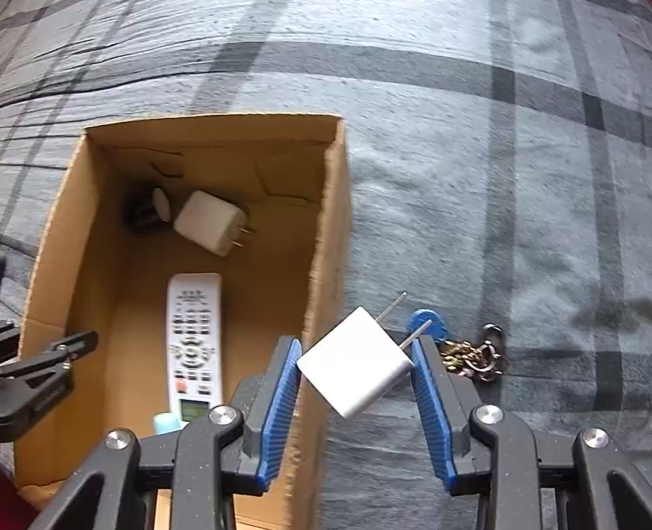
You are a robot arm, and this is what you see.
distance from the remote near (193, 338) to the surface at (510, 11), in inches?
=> 21.0
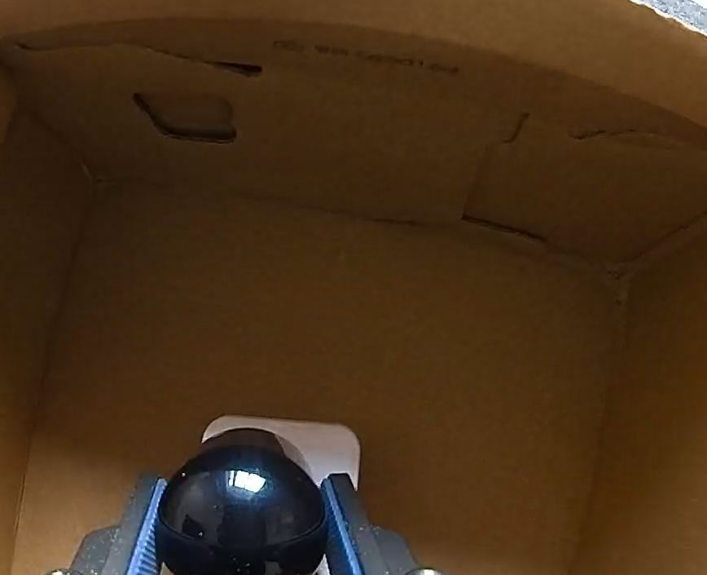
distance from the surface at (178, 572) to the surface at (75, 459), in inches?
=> 3.6
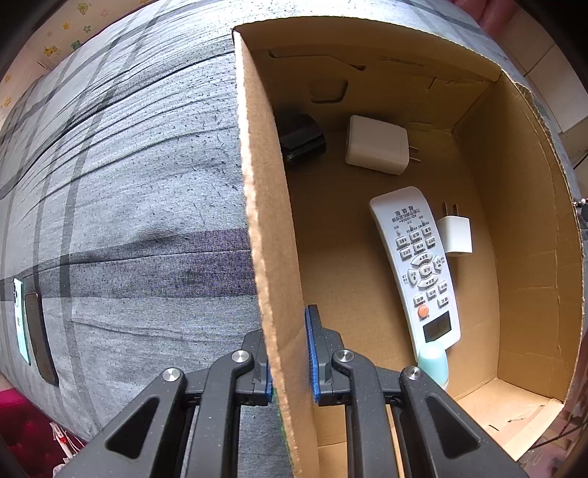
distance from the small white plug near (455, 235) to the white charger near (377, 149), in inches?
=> 3.6
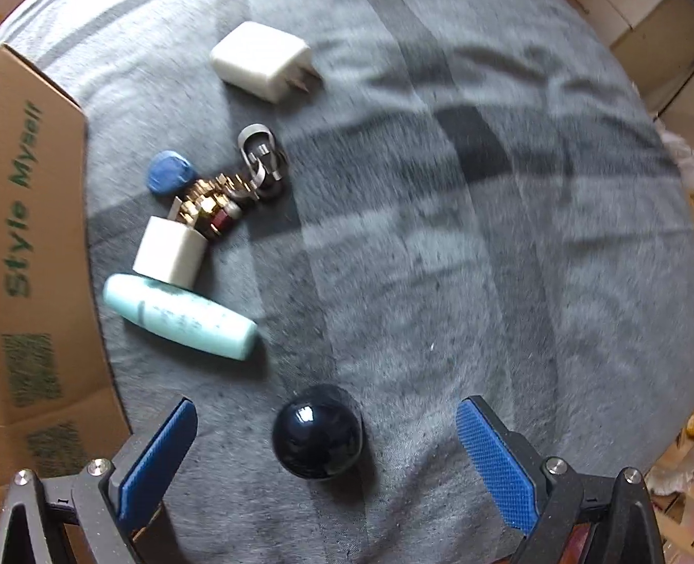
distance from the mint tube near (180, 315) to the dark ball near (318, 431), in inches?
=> 3.1
